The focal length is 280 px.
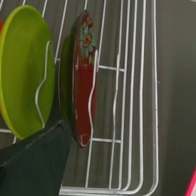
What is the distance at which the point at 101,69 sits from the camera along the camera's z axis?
1.415 ft

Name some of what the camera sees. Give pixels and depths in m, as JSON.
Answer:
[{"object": "rack", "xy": [121, 70], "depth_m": 0.428}]

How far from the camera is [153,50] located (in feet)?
1.495

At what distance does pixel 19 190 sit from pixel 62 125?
48mm

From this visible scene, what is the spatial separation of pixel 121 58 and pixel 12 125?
0.719 ft

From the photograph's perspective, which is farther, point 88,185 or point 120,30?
point 120,30

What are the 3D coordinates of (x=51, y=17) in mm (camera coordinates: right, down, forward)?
(-71, -127, 453)

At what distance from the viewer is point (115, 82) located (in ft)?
1.403

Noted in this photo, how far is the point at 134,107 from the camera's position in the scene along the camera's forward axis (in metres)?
0.417

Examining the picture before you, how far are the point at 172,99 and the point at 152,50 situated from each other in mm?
91

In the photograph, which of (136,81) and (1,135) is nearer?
(1,135)

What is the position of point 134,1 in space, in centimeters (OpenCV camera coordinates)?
(6.6, -17.8, 50.2)

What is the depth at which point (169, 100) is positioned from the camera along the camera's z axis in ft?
1.425

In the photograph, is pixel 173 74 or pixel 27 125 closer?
pixel 27 125

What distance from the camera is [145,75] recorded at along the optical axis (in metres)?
0.444

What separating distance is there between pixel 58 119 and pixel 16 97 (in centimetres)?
9.6

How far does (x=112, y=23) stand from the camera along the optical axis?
0.468 m

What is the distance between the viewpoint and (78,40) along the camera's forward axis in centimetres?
30.9
